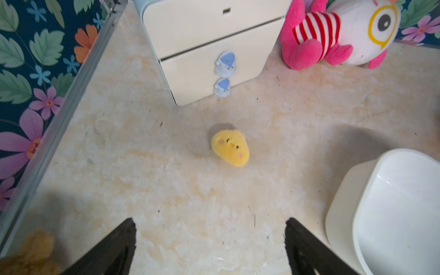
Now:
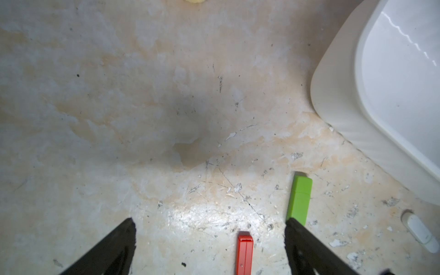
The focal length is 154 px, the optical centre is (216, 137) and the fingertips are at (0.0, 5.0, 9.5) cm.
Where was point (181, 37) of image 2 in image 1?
[227, 185]
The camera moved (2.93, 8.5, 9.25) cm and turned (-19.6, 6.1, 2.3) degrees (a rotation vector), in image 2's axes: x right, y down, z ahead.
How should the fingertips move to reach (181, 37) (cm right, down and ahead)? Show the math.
Same point in image 1: (227, 185)
Lens distortion: small, but non-square pixels can throw off triangulation
Estimated depth ≈ 16.5 cm
Right of the camera ≈ -3.7 cm
Down from the camera ≈ -10.0 cm
From the fingertips = (right, down, depth) - fingertips = (-3.7, -10.0, 16.5) - (0.0, 5.0, 9.5) = (-3.7, -15.0, 7.0) cm
Between the fingers? no
